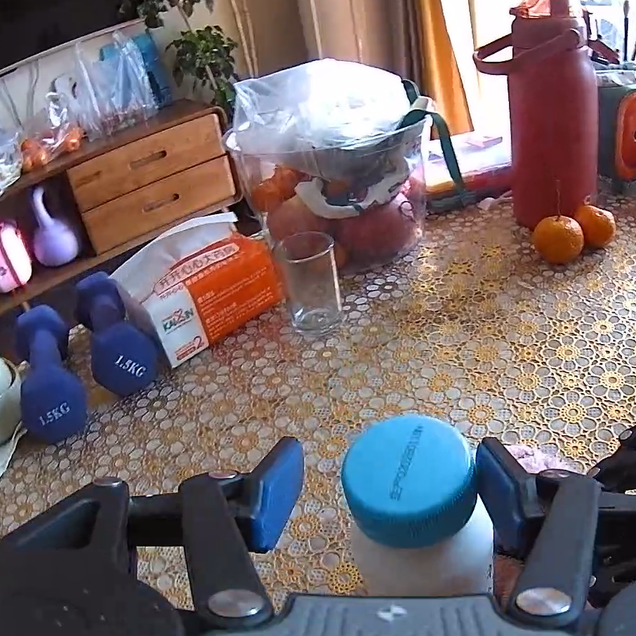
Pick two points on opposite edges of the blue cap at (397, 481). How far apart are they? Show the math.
Actual size ≈ 3.5 cm
Edge pixels: (341, 481), (474, 481)
Apparent size = 474 - 341 = 133 px
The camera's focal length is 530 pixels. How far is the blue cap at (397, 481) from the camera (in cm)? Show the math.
Distance = focal length * actual size / apparent size = 530 * 3.5 / 133 = 13.9 cm
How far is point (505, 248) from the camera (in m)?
0.57
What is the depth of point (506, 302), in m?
0.49
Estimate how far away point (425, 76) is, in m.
1.53
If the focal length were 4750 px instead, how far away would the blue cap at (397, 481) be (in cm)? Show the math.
Distance = focal length * actual size / apparent size = 4750 * 3.5 / 133 = 125.0 cm
